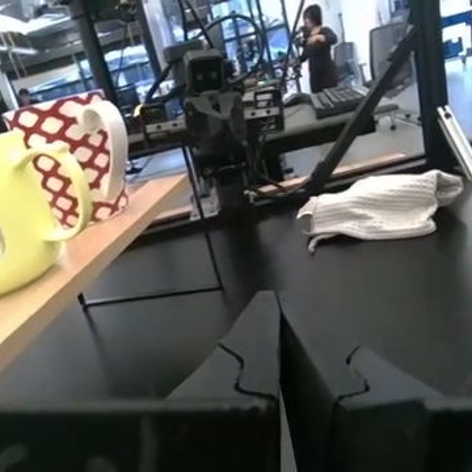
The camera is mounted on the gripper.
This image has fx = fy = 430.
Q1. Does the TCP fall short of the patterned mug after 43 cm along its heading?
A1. no

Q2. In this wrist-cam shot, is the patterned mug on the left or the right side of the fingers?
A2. left

